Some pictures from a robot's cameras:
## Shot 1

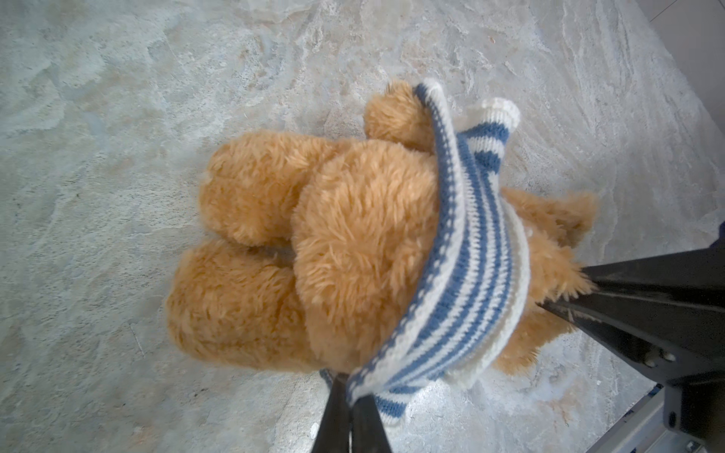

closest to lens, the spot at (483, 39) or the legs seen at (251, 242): The legs seen at (251, 242).
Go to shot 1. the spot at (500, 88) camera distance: 307 mm.
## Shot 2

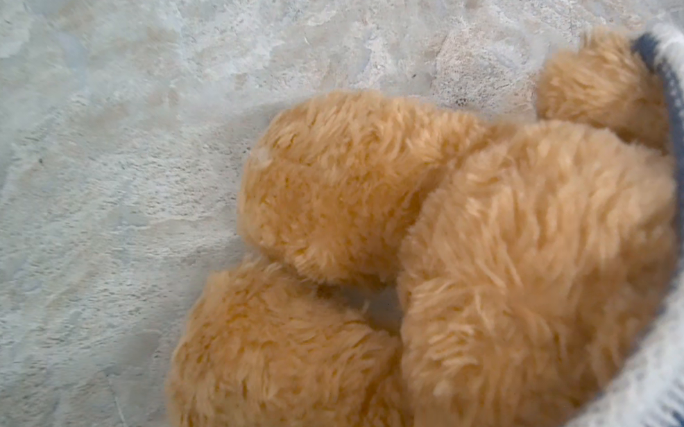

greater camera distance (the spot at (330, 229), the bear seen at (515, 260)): The spot at (330, 229).
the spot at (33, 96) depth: 245 mm.
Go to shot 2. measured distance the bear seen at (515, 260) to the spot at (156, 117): 200 mm.
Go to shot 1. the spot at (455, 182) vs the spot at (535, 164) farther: The spot at (535, 164).
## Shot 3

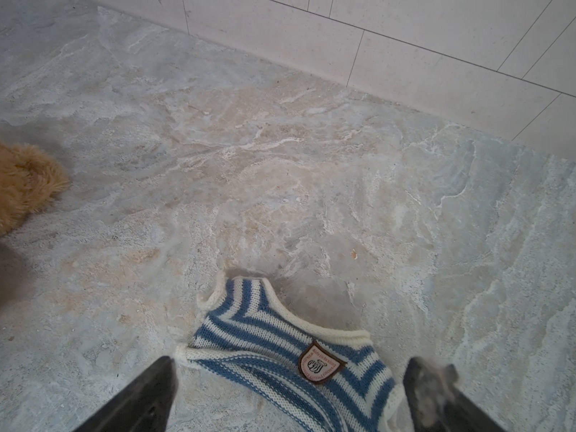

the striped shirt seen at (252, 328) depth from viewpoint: 214 mm.
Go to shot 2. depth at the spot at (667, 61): 104 mm.
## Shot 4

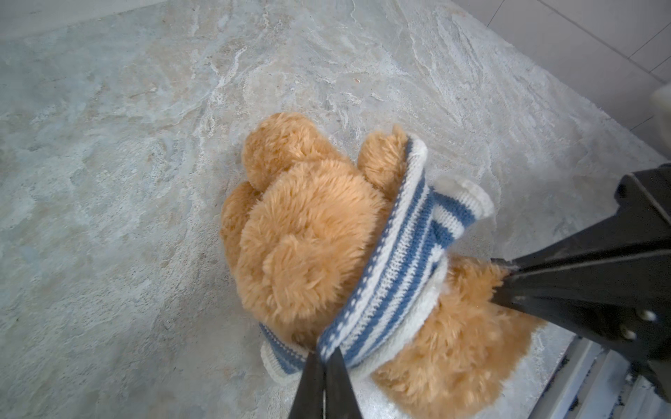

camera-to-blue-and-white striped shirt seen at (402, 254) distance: 111 mm.
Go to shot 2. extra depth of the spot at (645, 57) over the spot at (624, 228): 22 mm.
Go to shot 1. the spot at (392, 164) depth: 96 mm.
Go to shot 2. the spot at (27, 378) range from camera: 199 mm.
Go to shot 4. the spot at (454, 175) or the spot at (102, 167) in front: The spot at (102, 167).
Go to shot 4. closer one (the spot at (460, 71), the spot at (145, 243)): The spot at (145, 243).
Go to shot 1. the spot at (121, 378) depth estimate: 168 mm.
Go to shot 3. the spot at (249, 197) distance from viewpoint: 304 mm.
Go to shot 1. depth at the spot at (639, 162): 331 mm.
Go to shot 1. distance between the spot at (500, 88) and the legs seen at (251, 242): 338 mm.
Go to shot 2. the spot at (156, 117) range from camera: 242 mm.
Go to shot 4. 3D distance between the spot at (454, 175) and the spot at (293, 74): 272 mm.
